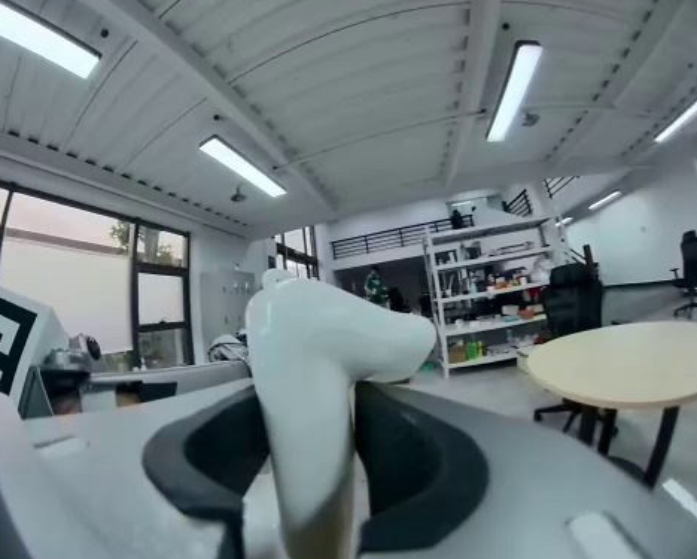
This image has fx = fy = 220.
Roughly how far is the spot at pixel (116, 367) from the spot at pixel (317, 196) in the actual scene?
In the real scene, the spot at pixel (116, 367) and the spot at pixel (317, 196) are separated by 3.58 m, point to point.
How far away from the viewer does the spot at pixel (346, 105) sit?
In this image, the depth of the spot at pixel (346, 105) is roughly 1.77 m.
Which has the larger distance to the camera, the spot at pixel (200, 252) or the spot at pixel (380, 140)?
Depth comparison of the spot at pixel (200, 252) and the spot at pixel (380, 140): the farther is the spot at pixel (200, 252).
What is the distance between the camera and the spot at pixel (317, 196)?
The camera sees the spot at pixel (317, 196) at a depth of 3.09 m.
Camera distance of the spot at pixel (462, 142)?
The depth of the spot at pixel (462, 142) is 2.24 m.
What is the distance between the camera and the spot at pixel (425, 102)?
Looking through the camera, the spot at pixel (425, 102) is about 1.84 m away.
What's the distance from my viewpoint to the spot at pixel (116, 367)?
From the lens, the spot at pixel (116, 367) is about 1.83 m away.
